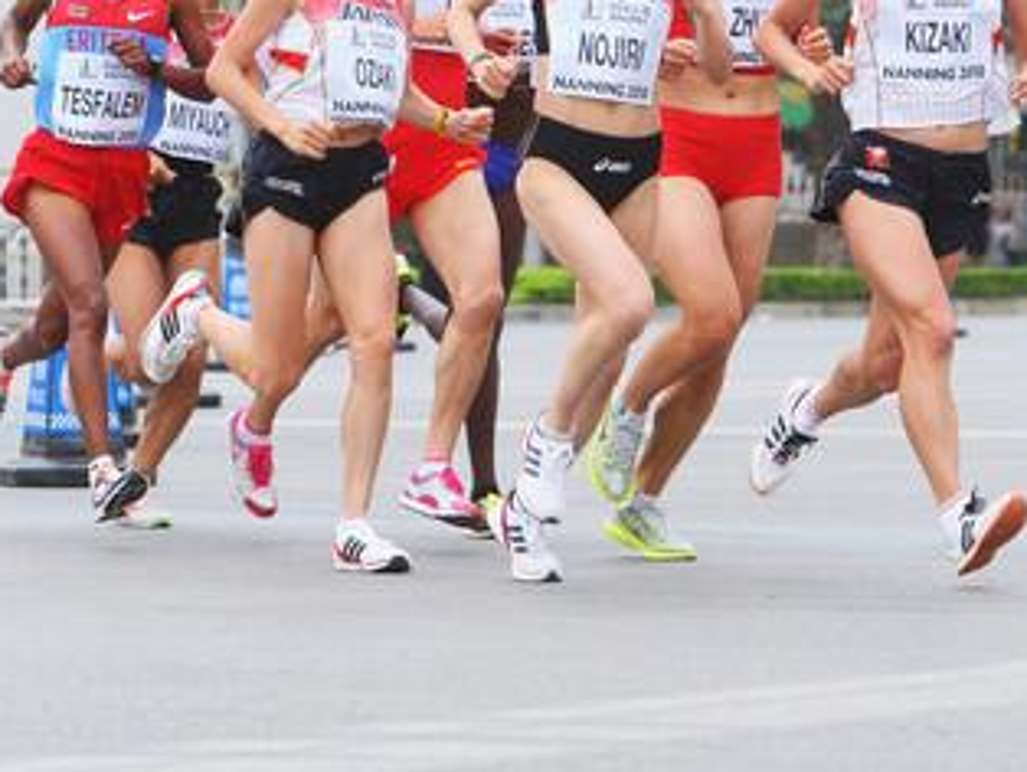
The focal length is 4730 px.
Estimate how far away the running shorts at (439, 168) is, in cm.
1275.0
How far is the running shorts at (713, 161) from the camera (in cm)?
1233.6
